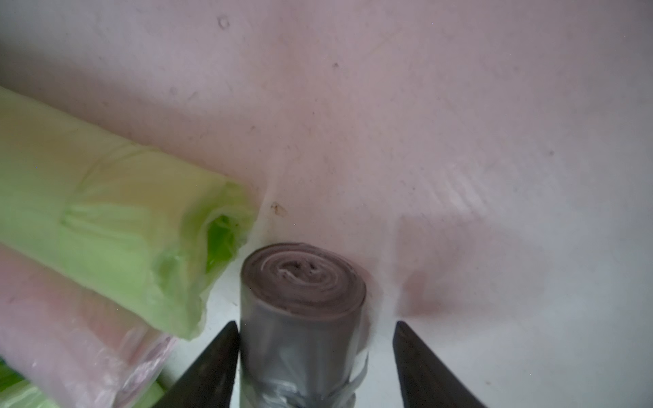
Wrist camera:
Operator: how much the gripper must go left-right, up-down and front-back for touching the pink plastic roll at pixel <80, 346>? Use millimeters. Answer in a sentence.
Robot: That's 97 millimeters to the left, 3 millimeters down and 4 millimeters back.
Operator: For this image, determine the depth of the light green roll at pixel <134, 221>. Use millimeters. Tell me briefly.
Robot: About 71 millimeters from the camera.
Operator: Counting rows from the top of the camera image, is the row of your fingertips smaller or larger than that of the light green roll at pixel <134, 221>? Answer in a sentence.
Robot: The row number is larger for the fingertips.
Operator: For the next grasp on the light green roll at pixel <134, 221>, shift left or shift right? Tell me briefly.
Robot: Left, judging by the image.
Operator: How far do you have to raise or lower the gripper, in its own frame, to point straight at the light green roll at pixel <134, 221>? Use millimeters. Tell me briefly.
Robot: Approximately 52 millimeters up.
